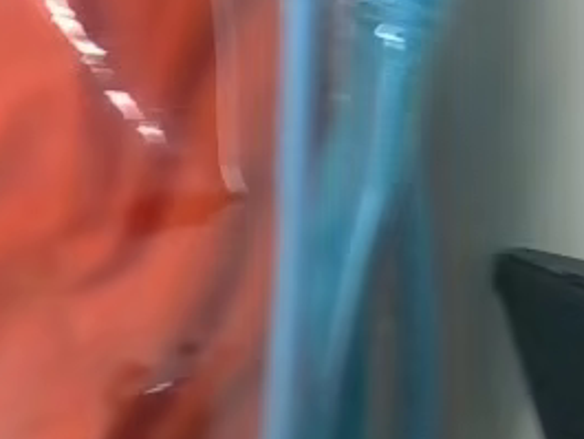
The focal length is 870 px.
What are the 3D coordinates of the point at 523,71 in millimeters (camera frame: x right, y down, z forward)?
(28, -18, 114)

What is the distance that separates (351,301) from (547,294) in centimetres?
1.9

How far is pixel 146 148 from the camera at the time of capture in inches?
4.69

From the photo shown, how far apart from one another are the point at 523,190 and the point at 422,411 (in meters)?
0.030

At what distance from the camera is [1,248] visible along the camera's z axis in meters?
0.125

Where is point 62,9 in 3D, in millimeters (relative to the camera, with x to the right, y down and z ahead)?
(-34, -31, 125)

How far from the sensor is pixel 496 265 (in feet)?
0.339

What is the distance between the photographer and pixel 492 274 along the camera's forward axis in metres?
0.105

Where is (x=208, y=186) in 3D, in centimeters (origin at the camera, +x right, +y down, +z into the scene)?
(-1.1, -0.4, 11.5)

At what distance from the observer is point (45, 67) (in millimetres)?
125

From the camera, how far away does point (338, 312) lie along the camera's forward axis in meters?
0.094

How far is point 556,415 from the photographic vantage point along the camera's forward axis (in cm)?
9.2

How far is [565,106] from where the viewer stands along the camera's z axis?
112mm

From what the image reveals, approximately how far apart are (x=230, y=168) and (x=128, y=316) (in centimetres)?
2.4

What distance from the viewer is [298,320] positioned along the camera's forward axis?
0.307ft
